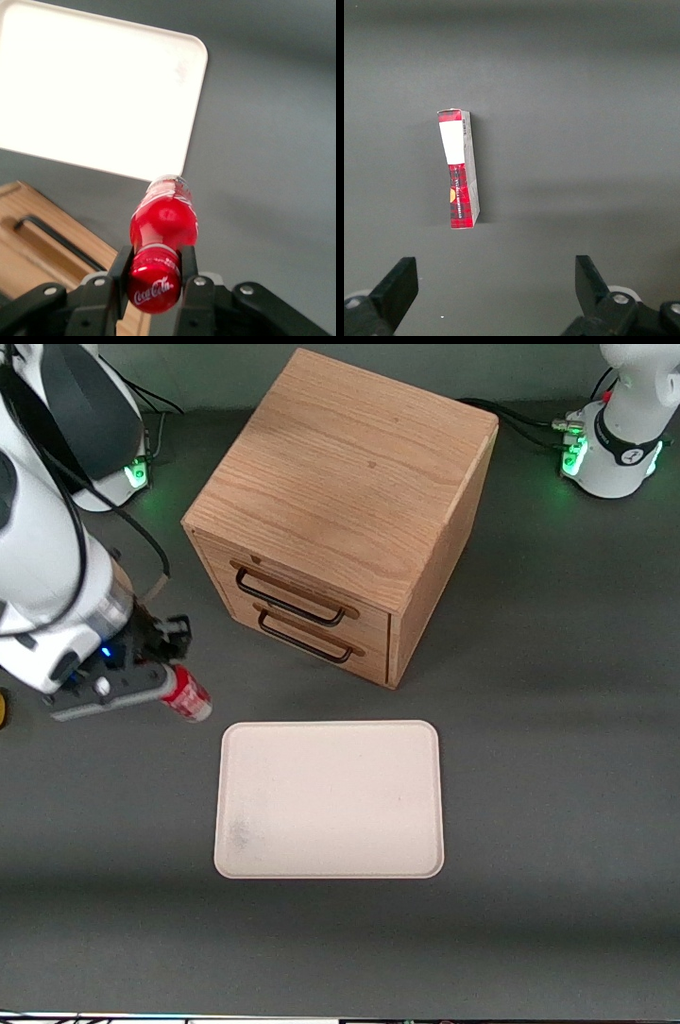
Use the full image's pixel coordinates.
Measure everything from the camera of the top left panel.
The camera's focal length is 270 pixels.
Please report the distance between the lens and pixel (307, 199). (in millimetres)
518 mm.

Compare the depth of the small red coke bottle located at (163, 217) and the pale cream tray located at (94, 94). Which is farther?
The pale cream tray.

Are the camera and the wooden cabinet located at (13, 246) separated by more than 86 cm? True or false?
False.

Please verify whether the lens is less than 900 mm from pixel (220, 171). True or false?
True.

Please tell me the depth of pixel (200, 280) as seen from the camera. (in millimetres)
108 mm.

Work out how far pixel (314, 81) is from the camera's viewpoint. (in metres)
0.475 m.

